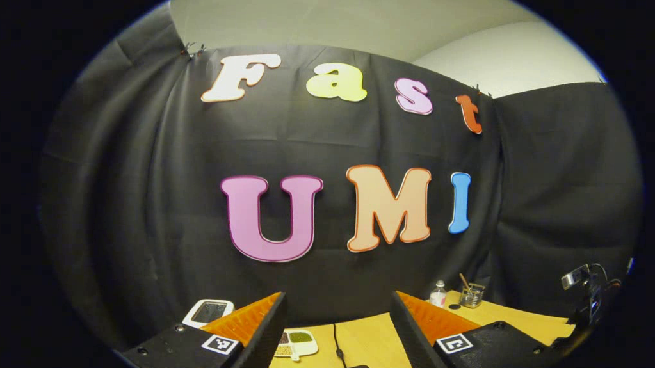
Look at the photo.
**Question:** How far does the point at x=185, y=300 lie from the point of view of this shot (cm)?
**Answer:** Roughly 46.1 centimetres

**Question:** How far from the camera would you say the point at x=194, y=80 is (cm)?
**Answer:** Roughly 61.2 centimetres

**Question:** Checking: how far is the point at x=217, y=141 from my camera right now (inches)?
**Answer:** Roughly 23.3 inches

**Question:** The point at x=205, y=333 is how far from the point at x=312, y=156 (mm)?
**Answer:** Roughly 598 millimetres

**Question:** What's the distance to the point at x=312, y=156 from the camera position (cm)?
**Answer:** Roughly 63.0 centimetres

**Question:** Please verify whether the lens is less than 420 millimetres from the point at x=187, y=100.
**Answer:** No

